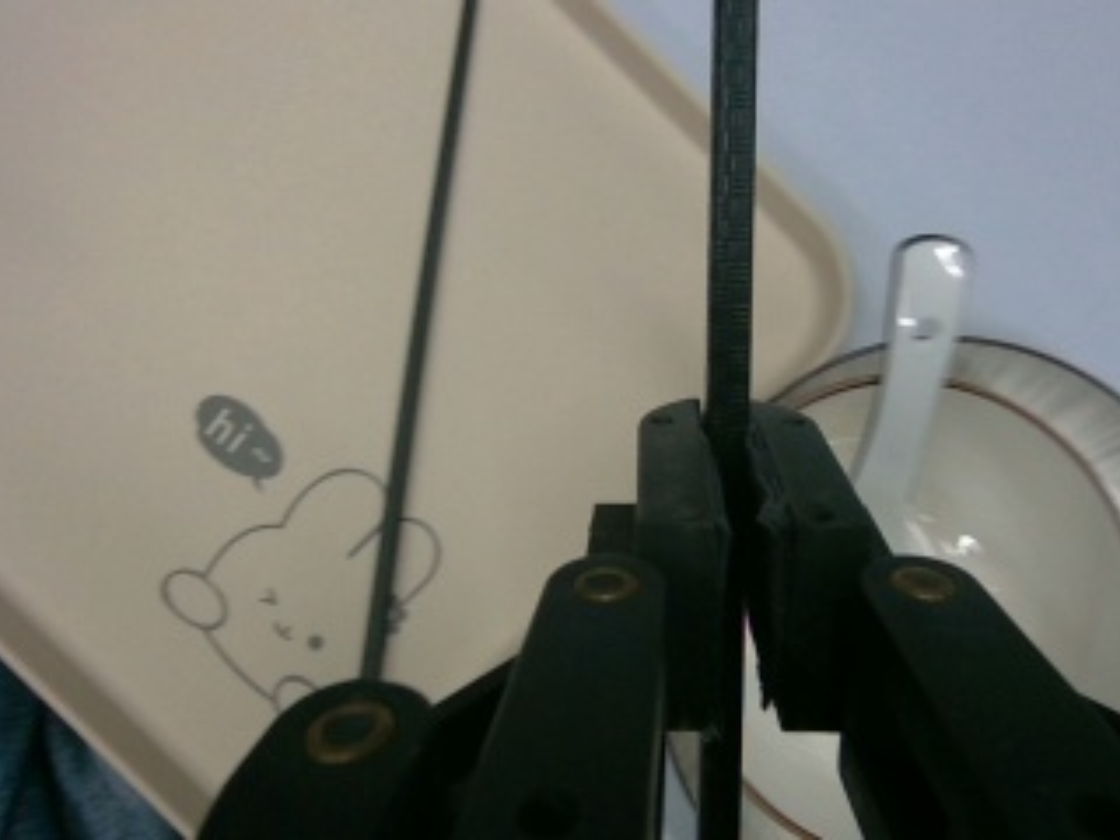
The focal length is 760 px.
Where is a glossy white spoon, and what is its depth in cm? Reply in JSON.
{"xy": [918, 376], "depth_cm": 17.7}
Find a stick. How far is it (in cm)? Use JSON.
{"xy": [729, 194], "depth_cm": 8.5}
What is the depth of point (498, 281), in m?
0.248
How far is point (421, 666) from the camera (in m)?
0.236
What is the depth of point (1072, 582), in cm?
19.9
